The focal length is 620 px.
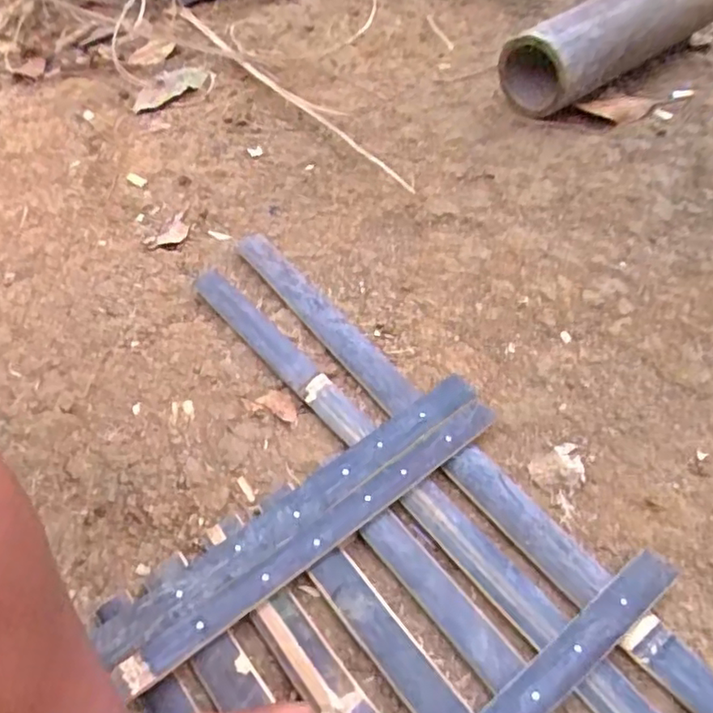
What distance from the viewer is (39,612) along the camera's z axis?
0.251 m

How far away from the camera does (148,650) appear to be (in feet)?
1.273

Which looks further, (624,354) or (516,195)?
(516,195)

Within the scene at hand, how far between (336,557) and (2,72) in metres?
0.875

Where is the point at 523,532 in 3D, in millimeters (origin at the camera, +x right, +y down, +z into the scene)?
(116, 122, 436)

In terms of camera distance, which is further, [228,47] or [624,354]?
[228,47]

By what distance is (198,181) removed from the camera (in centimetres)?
70.3

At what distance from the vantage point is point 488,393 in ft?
1.675

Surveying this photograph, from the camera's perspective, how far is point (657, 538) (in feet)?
1.442

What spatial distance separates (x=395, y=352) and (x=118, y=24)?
71.7 centimetres

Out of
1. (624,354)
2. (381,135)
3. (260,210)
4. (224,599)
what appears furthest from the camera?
(381,135)

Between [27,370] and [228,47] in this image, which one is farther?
[228,47]

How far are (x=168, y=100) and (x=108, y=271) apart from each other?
12.16 inches

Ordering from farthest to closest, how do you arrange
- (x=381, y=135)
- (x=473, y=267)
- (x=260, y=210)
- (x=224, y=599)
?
(x=381, y=135)
(x=260, y=210)
(x=473, y=267)
(x=224, y=599)

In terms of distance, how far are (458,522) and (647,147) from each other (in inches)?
19.14

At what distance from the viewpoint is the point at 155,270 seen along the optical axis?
24.38 inches

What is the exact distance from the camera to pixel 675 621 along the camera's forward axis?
15.98 inches

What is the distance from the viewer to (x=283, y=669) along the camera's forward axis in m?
0.396

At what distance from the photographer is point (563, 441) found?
484mm

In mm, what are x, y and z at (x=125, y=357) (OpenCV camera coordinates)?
(-205, 1, 551)

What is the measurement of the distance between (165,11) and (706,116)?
0.792m

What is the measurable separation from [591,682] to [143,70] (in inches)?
35.38

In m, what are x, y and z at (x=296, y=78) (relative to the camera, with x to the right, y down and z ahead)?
(-0.080, -0.374, 0.829)
